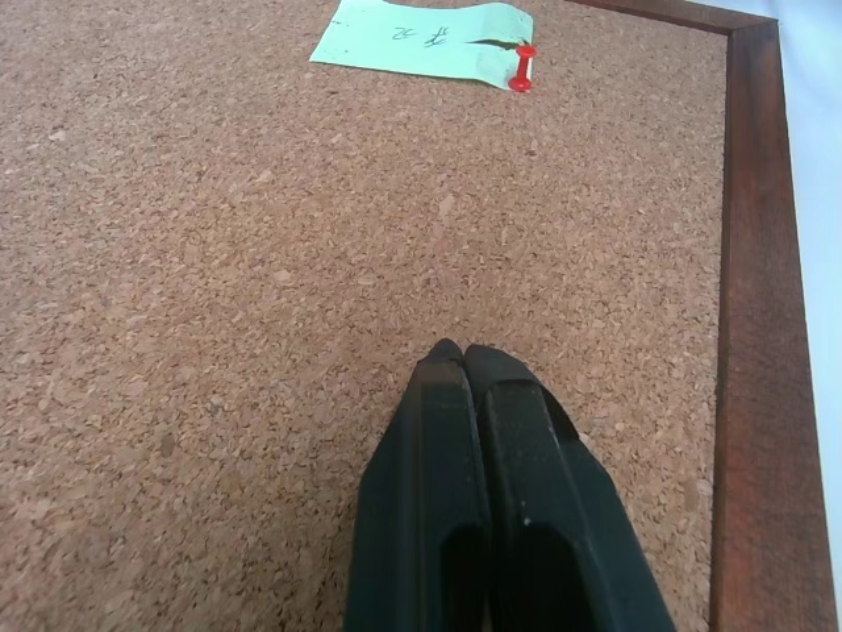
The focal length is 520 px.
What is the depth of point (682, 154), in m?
0.16
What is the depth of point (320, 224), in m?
0.13
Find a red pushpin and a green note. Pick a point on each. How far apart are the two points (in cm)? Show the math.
Red pushpin: pixel (524, 69), depth ≈ 17.7 cm
Green note: pixel (421, 38), depth ≈ 18.8 cm
Gap across the image ≈ 3.9 cm
Depth gap = 18.8 − 17.7 = 1.1 cm
Straight-line distance = √(gap across the image² + depth gap²) = √(3.9² + 1.1²) = 4.1 cm
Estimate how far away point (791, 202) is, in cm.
14.4
